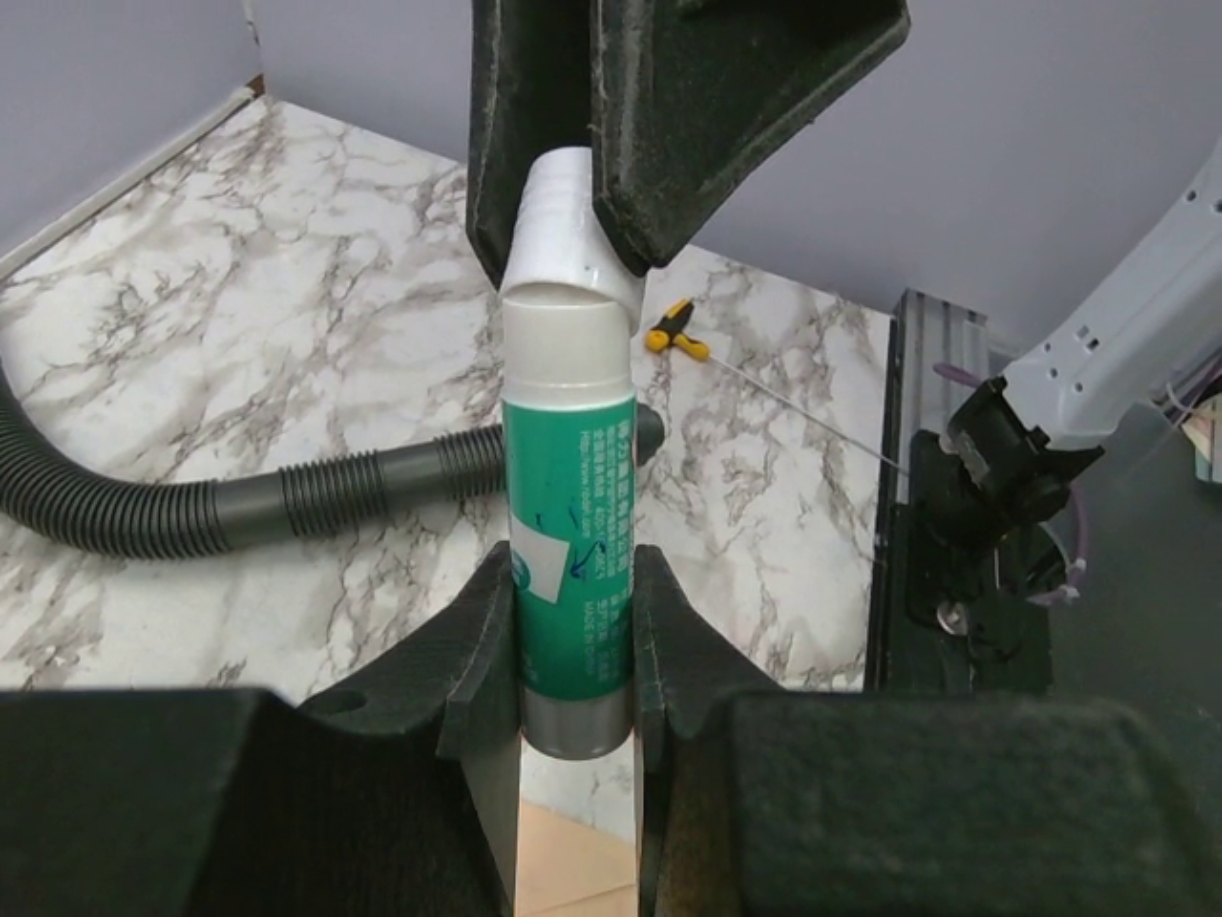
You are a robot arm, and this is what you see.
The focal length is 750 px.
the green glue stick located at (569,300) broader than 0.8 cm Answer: yep
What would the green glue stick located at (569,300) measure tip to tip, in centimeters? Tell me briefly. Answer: close to 9.4 cm
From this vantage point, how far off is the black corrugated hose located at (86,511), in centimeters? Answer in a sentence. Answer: The black corrugated hose located at (86,511) sits about 43.2 cm away.
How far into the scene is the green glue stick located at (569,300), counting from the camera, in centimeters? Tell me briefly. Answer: 9.9 cm.
